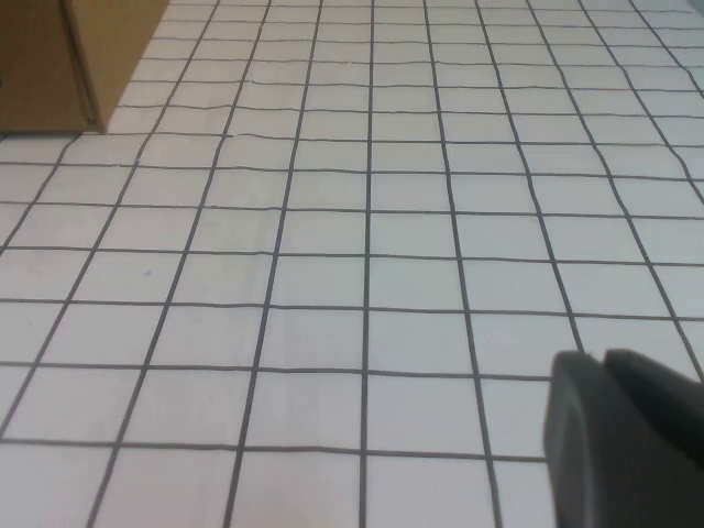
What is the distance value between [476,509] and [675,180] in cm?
26.0

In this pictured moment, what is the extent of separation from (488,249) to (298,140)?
0.156 meters

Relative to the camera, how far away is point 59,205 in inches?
15.02

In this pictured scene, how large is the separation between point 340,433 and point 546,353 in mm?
100

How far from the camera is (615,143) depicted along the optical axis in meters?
0.432

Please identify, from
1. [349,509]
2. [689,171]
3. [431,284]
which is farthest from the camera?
[689,171]

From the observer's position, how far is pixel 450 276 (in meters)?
0.334

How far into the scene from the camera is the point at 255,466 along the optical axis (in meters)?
0.252

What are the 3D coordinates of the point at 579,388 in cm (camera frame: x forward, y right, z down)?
(9.3, 3.3, 1.6)

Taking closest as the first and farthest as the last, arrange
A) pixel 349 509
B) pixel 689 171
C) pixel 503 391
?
pixel 349 509 < pixel 503 391 < pixel 689 171

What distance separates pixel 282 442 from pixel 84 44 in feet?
0.929

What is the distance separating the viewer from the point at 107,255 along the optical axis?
348 millimetres

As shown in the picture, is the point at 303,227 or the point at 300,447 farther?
the point at 303,227

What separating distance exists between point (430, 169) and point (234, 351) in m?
0.181

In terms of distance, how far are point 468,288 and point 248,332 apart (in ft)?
0.359

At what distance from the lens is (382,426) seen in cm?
26.6

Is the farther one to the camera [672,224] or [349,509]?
[672,224]

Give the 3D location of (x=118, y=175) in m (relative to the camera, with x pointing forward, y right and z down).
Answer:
(0.404, -0.136, -0.058)

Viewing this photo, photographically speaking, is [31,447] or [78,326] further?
[78,326]

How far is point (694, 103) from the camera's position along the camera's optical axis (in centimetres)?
47.3

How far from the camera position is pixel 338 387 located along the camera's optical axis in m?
0.281

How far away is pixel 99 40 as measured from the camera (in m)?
0.432

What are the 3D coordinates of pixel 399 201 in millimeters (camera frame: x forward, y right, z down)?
(383, 33, -40)
